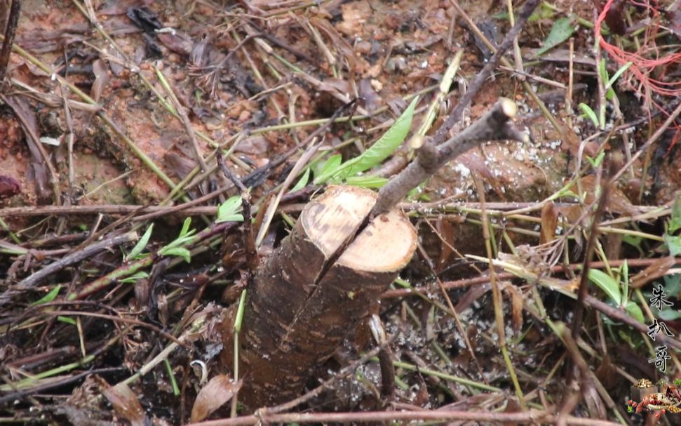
Farther one, the green leaf at 376,148 or the thin brown twig at 589,256? The green leaf.
How do the dead twig at 448,152 and the dry brown leaf at 99,78 compare, which is closer to the camera? The dead twig.
From where this photo was taken, how far away is point 430,18? 81cm.
